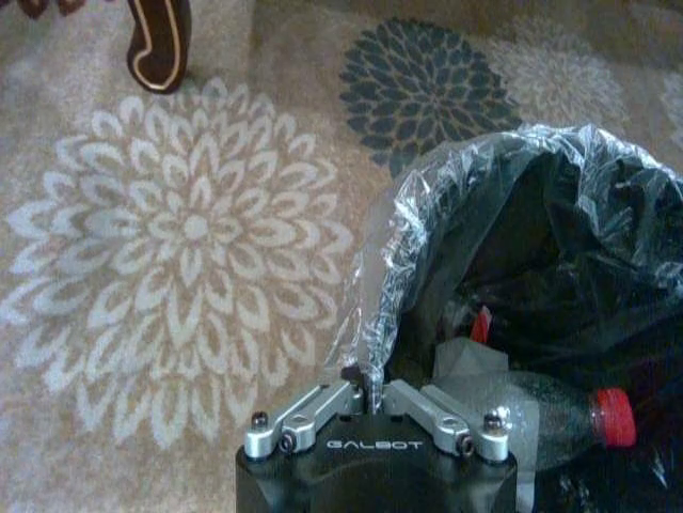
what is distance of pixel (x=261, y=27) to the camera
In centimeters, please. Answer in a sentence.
The estimated depth of pixel (x=261, y=27) from the camera is 65.9 cm.
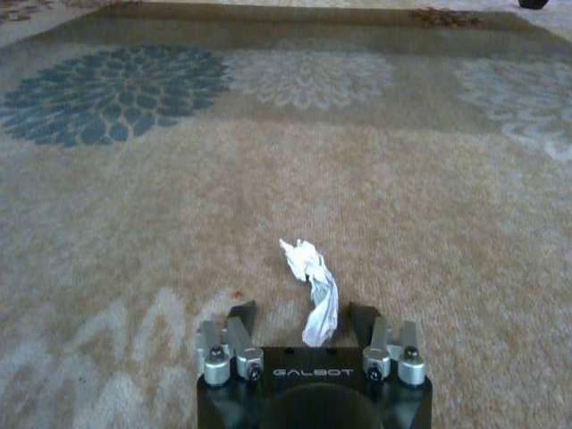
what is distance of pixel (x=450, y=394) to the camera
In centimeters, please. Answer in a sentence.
The estimated depth of pixel (x=450, y=394) from the camera is 17.5 cm.
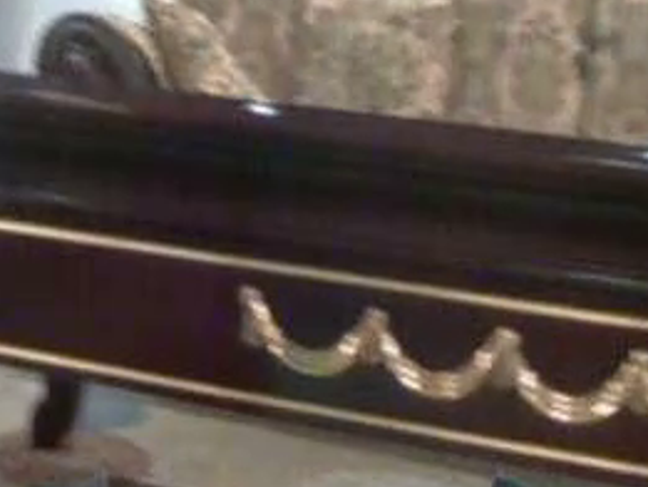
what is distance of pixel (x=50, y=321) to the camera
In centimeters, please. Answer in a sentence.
The estimated depth of pixel (x=50, y=321) from the camera is 74.0 cm.
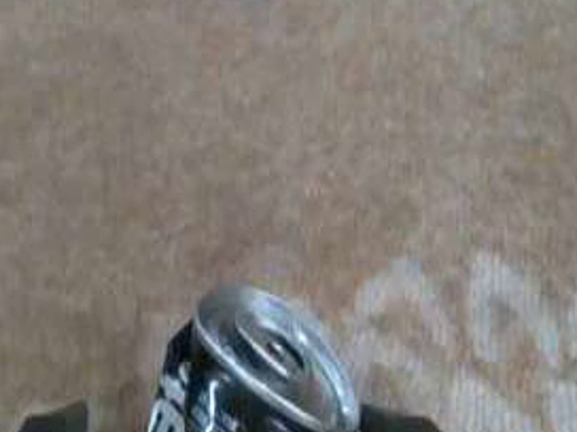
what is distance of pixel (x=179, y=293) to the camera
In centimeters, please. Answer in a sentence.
The estimated depth of pixel (x=179, y=293) from the camera is 27.4 cm.
